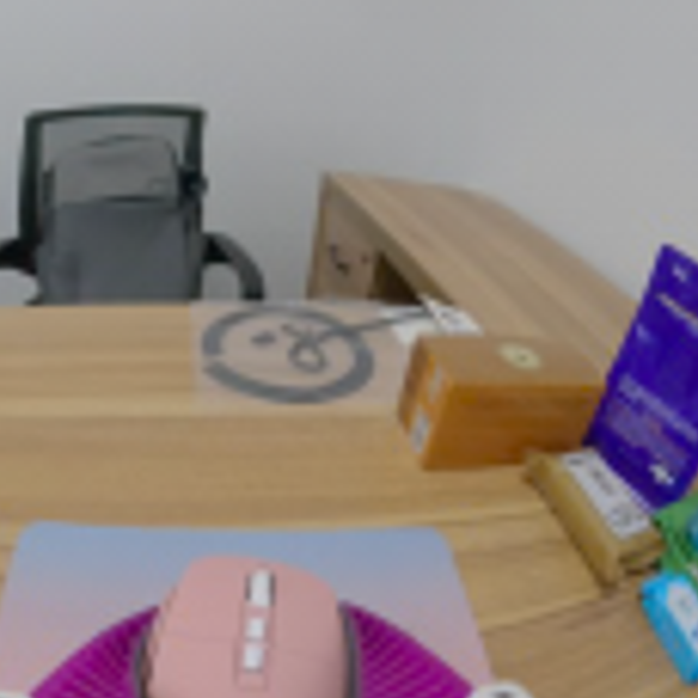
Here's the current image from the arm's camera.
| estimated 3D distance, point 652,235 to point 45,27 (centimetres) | 163.2 |
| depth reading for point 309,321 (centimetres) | 55.9 |
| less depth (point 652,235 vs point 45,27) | point 652,235 |
